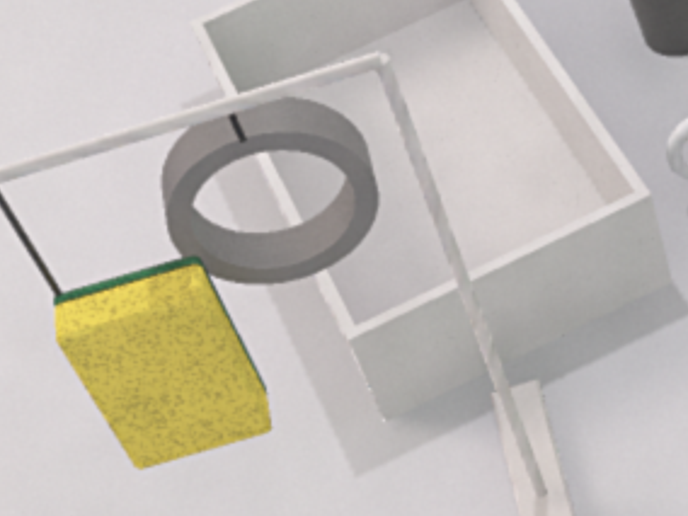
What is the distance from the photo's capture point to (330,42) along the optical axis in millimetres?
1390

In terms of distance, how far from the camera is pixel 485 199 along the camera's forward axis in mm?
1275

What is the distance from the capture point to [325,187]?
1322mm

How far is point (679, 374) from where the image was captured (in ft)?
3.762

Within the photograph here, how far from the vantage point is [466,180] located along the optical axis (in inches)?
50.81

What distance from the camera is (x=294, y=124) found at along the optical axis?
0.884 meters

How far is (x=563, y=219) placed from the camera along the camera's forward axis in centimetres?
124.5

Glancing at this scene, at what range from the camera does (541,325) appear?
3.861 feet

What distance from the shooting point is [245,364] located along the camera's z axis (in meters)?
0.966
